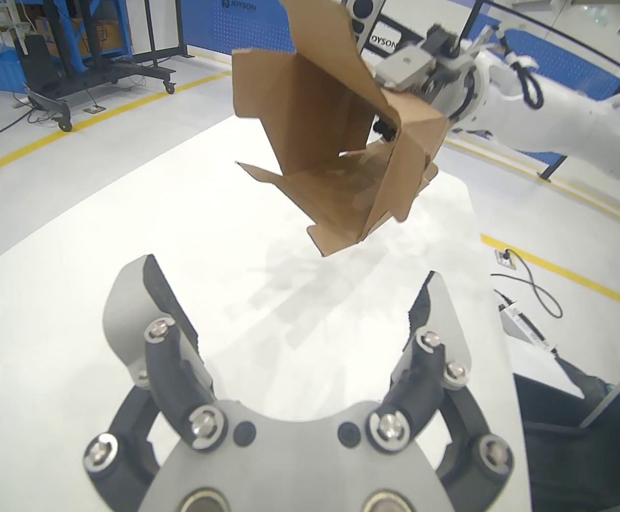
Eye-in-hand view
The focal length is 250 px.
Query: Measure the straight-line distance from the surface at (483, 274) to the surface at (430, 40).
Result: 37.5 centimeters.
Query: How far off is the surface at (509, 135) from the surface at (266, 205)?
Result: 34.0 centimeters.
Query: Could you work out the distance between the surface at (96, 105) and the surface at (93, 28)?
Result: 60.2 centimeters.
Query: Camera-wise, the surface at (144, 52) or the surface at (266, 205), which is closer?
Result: The surface at (266, 205).
